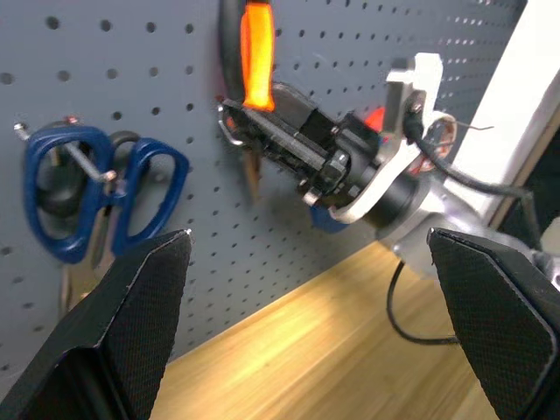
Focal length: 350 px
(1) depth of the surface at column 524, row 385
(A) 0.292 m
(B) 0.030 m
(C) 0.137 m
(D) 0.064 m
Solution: (D)
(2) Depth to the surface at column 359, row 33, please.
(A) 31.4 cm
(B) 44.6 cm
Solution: (A)
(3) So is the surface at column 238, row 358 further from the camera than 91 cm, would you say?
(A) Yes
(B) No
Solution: (B)
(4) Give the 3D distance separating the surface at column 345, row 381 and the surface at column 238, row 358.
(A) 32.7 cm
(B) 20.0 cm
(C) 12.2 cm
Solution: (C)
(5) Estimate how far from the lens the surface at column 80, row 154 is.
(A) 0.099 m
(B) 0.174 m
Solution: (B)
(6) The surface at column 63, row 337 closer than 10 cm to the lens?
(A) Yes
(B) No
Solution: (A)
